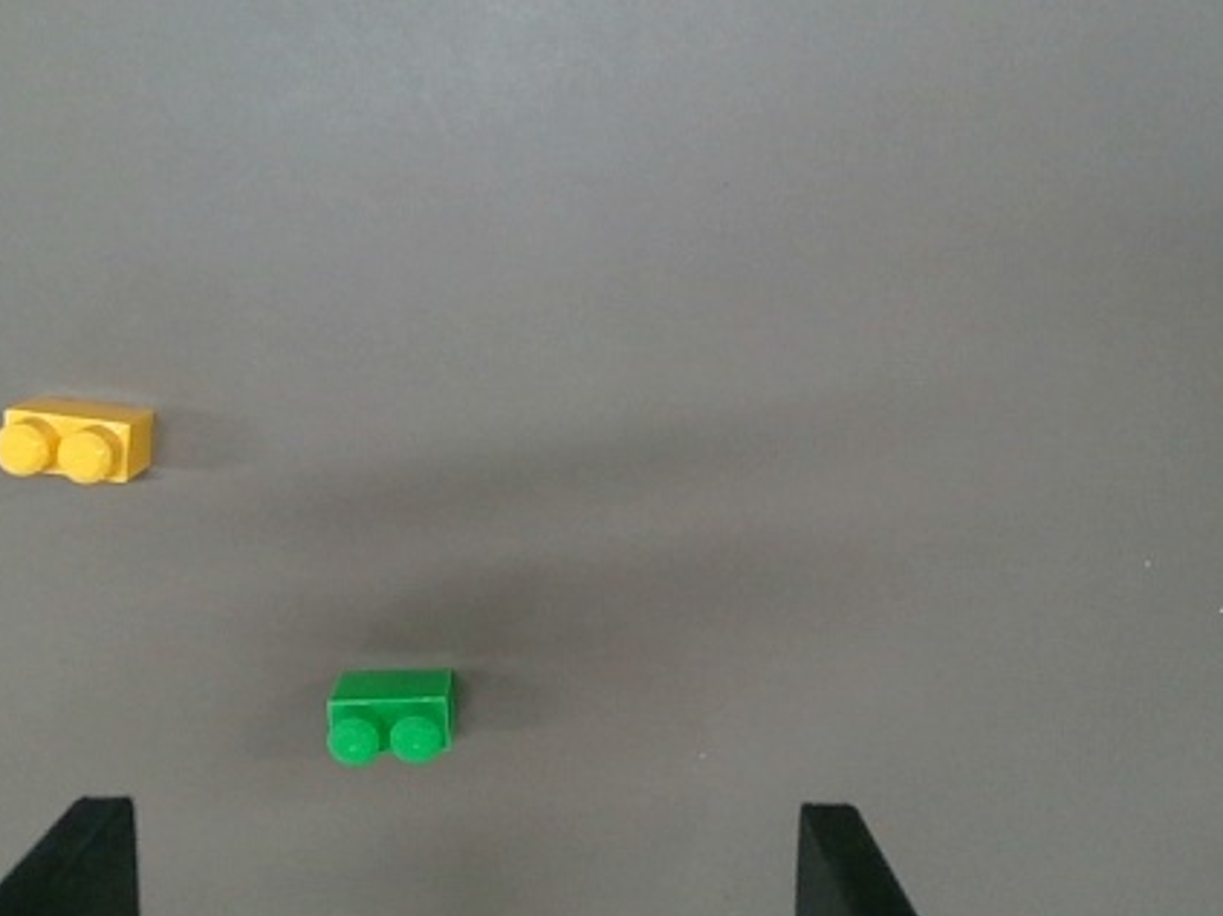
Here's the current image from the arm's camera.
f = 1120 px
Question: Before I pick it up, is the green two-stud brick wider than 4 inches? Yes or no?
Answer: No.

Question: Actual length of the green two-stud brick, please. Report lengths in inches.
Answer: 2.6 inches.

